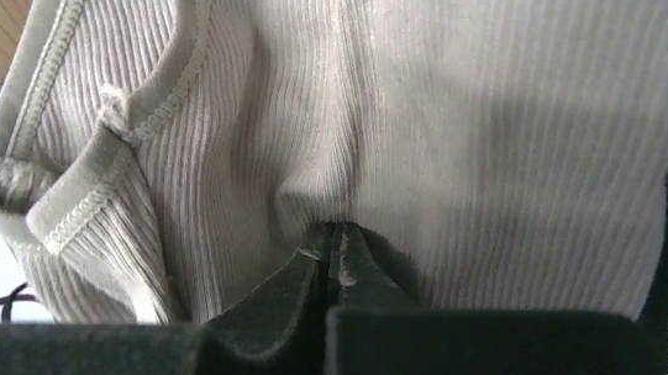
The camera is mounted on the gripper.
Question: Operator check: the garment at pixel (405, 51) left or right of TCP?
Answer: right

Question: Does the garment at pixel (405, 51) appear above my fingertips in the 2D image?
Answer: yes

